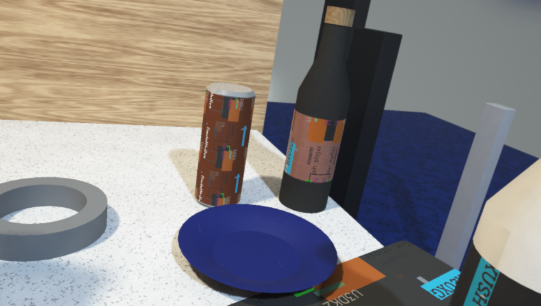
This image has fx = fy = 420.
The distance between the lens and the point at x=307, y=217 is 48.3 cm.
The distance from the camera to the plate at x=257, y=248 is 39.6 cm.
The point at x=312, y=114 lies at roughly 45.6 cm from the camera.
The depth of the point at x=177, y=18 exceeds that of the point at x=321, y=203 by 17.1 cm.
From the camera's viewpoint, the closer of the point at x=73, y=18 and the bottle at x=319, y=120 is the bottle at x=319, y=120.
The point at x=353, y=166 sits 181.3 cm from the camera.
